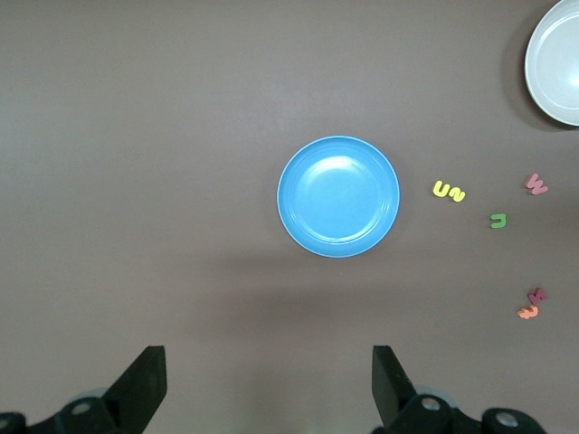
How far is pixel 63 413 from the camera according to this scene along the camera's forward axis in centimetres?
10.2

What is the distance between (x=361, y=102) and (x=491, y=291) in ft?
1.29

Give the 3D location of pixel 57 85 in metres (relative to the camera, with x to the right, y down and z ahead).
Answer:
(-0.392, -0.226, 0.580)

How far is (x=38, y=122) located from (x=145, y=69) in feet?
0.68

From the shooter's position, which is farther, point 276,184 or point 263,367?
point 263,367

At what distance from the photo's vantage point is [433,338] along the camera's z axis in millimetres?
619

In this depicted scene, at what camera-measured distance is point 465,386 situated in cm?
63.1

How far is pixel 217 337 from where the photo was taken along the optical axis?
63.6 centimetres

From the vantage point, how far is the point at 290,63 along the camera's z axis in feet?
1.83

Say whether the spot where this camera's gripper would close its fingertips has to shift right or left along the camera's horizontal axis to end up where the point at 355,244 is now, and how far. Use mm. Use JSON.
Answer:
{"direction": "right", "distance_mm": 116}

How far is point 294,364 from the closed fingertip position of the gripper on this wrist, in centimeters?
51.4

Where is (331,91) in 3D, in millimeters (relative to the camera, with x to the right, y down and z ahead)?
(63, -208, 564)

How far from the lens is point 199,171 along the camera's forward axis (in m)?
0.59

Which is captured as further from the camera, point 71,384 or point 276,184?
point 71,384

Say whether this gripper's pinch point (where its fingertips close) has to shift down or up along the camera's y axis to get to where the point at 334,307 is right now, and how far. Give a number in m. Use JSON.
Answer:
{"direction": "down", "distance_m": 0.091}

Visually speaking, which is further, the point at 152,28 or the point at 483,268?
the point at 483,268

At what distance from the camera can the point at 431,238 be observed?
594 millimetres

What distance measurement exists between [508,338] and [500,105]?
401 mm

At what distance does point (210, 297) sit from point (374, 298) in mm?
291

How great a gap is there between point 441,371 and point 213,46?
683 millimetres

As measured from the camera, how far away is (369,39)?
549mm

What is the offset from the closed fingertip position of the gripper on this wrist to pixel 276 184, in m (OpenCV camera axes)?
(-0.016, -0.123, 0.426)

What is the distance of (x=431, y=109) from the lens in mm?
562

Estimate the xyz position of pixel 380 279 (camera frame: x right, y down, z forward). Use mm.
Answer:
(153, 102, 608)

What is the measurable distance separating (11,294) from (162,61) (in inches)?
19.90
